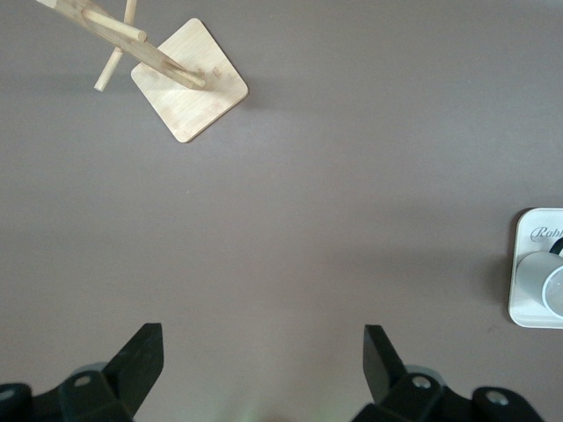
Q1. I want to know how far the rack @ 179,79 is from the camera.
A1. 531 mm.

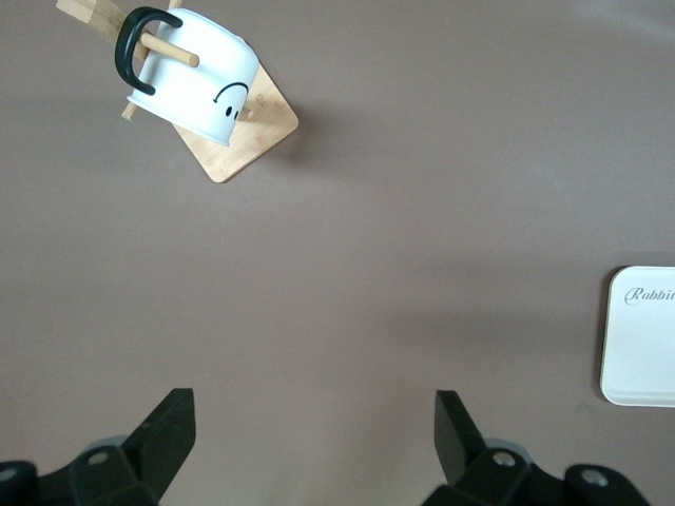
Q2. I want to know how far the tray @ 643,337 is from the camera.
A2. 626 mm.

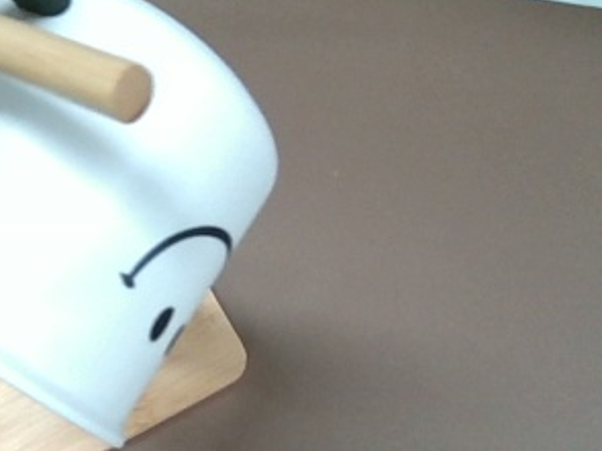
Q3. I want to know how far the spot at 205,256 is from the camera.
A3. 186 mm.

